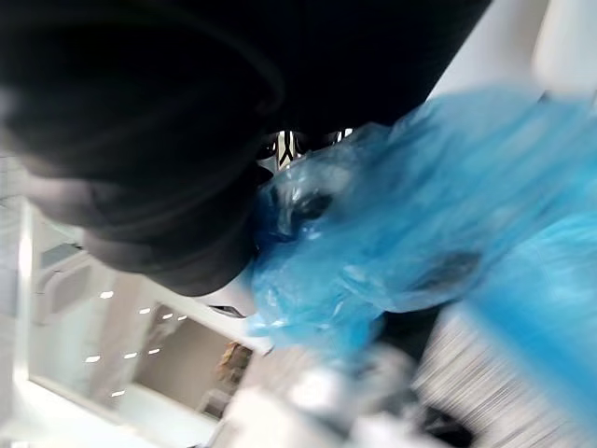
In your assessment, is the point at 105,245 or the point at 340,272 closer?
the point at 105,245

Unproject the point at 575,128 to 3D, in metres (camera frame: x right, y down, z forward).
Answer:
(0.082, -0.031, 0.081)

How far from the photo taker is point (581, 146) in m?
0.08

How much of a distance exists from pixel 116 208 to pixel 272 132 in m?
0.04

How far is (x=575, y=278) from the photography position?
100 mm

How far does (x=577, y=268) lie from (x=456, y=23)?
0.307 ft

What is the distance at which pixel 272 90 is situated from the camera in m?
0.06

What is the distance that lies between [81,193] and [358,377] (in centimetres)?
20.0

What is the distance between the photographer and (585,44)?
1.834 ft

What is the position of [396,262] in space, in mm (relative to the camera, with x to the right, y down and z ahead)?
(33, 9, 90)

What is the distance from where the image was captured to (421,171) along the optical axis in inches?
3.28

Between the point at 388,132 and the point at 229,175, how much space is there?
0.158ft

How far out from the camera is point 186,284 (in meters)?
0.08

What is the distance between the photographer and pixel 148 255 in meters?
0.07

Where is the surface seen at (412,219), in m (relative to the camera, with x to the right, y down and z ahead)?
(0.037, -0.005, 0.086)

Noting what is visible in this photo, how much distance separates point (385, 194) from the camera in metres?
0.08

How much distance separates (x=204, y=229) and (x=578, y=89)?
2.658ft

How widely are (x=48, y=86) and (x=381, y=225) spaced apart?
0.08 meters

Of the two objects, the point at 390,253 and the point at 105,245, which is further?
the point at 390,253

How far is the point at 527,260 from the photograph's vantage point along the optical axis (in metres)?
0.10

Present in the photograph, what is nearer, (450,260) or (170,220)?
(170,220)
